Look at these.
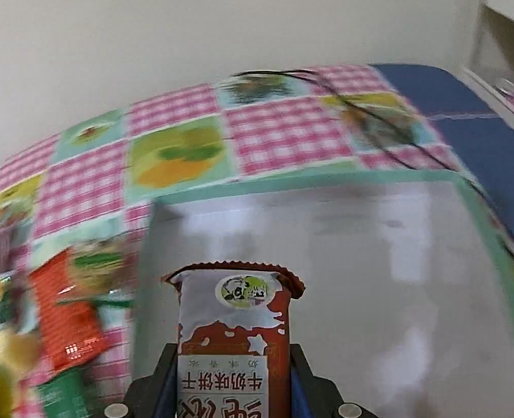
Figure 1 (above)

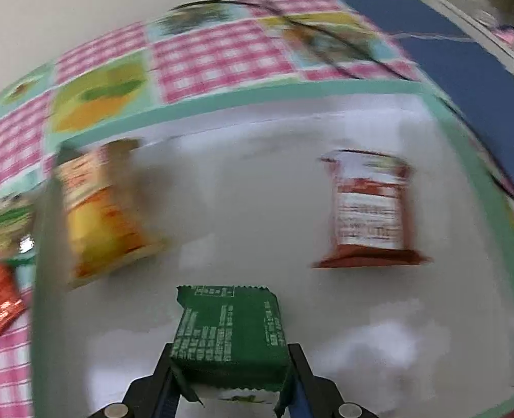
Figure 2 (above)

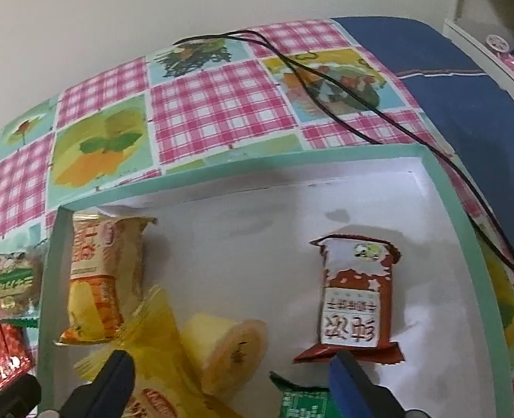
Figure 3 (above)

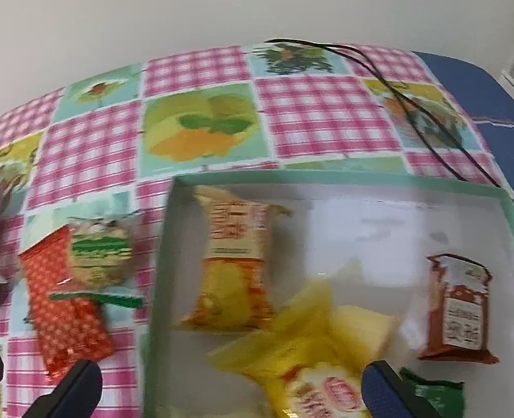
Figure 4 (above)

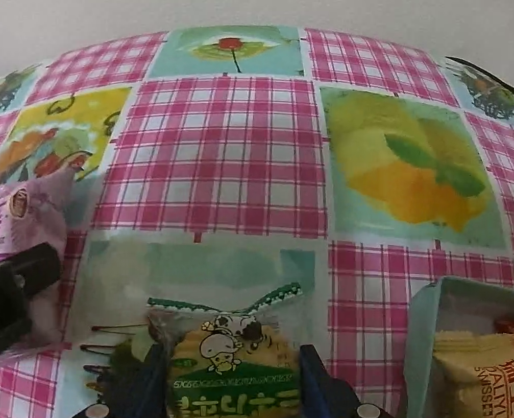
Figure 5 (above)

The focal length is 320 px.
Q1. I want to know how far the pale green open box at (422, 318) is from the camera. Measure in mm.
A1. roughly 105 mm

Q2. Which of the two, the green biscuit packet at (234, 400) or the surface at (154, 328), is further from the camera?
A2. the surface at (154, 328)

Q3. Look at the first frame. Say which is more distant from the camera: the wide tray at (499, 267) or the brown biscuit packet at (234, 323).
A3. the wide tray

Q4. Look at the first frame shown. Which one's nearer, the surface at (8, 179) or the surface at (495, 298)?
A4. the surface at (495, 298)

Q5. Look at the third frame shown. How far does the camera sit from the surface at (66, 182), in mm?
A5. roughly 263 mm

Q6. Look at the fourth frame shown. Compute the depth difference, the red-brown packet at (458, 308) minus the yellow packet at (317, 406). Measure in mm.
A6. roughly 46 mm

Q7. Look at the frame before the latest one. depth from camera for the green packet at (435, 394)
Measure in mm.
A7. roughly 138 mm

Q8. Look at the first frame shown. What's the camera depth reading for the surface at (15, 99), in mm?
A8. roughly 365 mm

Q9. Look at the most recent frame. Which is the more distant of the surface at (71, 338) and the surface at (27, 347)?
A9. the surface at (71, 338)

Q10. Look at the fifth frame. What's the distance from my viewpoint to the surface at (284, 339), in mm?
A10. roughly 103 mm

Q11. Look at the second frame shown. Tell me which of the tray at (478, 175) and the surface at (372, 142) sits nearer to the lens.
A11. the tray at (478, 175)

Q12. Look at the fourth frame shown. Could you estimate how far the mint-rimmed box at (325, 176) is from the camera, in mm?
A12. roughly 231 mm

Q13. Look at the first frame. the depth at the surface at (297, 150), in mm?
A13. roughly 326 mm

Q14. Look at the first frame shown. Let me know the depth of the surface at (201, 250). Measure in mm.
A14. roughly 254 mm

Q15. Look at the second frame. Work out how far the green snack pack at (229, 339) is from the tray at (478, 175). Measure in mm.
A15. roughly 192 mm

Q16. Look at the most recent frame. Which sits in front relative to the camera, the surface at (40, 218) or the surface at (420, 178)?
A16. the surface at (40, 218)

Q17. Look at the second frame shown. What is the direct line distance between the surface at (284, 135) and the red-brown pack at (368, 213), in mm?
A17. roughly 93 mm

